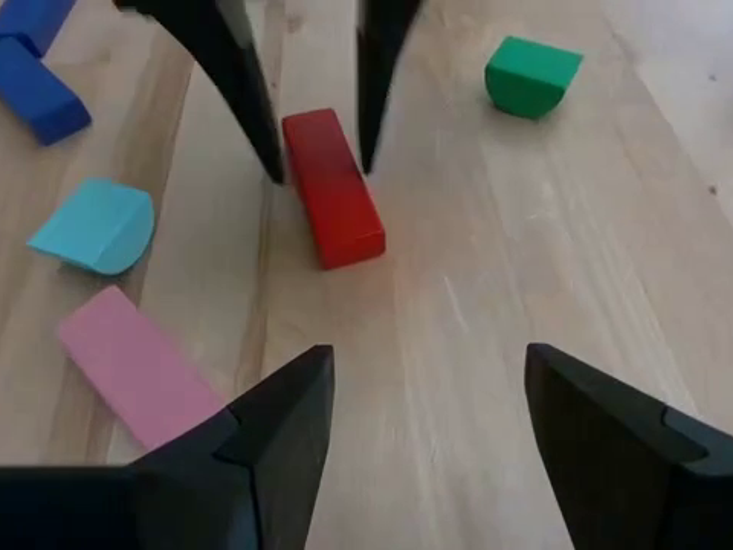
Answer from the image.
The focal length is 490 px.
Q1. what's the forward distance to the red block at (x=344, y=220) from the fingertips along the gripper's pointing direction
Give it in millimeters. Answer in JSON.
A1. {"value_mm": 82}

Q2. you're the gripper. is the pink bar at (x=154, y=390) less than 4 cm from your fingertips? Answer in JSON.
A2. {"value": false}

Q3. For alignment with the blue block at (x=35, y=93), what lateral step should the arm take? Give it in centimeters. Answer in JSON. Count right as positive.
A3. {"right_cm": -17.1}

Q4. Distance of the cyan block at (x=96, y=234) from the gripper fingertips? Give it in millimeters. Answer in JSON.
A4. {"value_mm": 134}

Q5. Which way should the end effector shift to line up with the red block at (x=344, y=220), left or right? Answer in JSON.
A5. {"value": "left"}

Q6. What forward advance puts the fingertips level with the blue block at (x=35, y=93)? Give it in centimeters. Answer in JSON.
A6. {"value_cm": 14.5}

